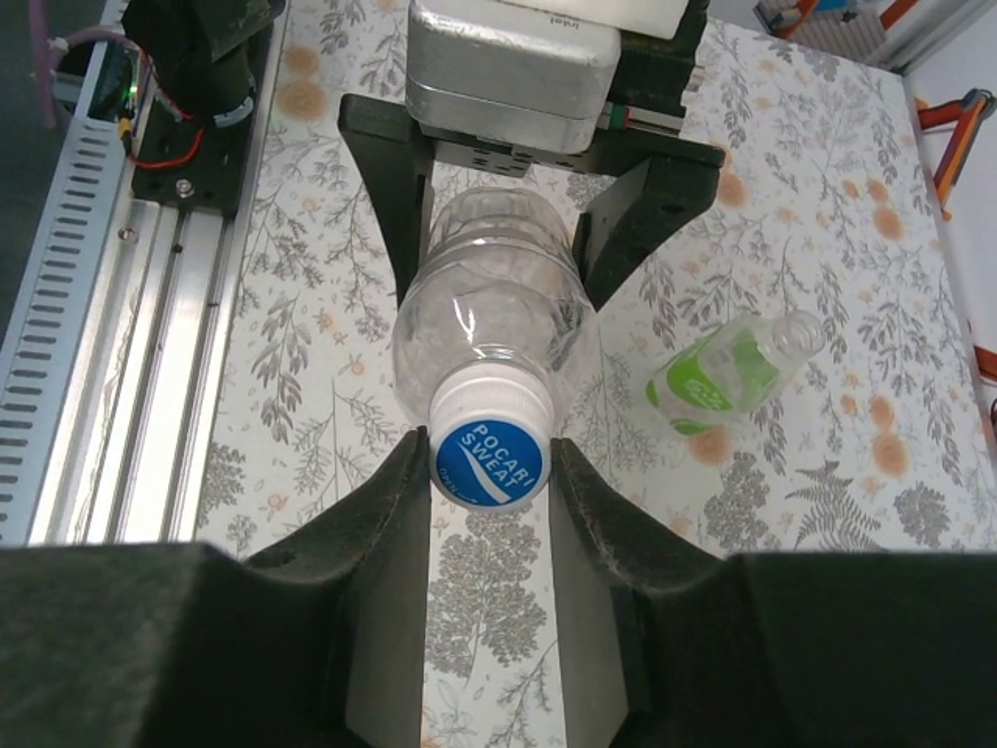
Does the green-tinted bottle seen at (720,374) fail to be farther from the camera than the white bottle cap seen at (488,449)?
1: yes
2: no
Answer: 2: no
Laying a cloth over one half of the frame, left or right, which half leaves the green-tinted bottle seen at (720,374) uncovered?
1: left
2: right
Answer: 1: left
If you ran np.flipud on the photo, which side would the green-tinted bottle seen at (720,374) appear on, right or left?
1: right
2: left
Answer: 1: right
